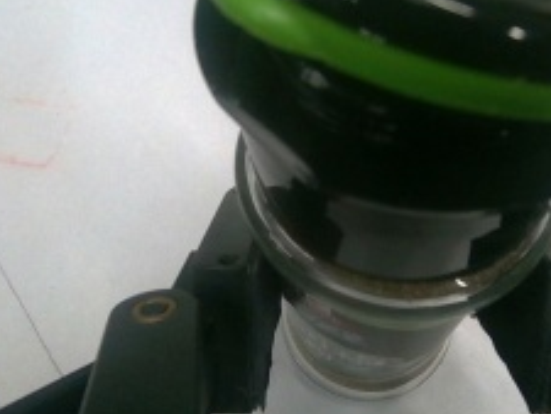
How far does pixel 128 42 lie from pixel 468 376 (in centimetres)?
15.1

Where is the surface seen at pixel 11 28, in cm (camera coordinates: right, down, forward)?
(-9.3, -6.4, 19.6)

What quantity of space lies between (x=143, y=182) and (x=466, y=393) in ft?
0.347

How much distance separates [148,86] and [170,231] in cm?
5.4

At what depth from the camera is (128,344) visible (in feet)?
0.202

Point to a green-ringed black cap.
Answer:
[449, 8]

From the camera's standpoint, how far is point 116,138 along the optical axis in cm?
17.0

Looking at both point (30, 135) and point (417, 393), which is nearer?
point (417, 393)

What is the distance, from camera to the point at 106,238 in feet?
0.505

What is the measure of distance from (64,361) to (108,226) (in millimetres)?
37

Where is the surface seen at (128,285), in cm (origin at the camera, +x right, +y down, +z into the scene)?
(-3.8, 2.1, 14.7)

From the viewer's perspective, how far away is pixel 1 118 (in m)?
0.177

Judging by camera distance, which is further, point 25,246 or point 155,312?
point 25,246

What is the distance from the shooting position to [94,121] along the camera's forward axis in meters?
0.174

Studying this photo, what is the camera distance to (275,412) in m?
0.128

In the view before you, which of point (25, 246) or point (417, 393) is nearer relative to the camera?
point (417, 393)

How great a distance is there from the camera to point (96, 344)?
140mm

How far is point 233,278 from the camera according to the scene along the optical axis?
7.1 centimetres
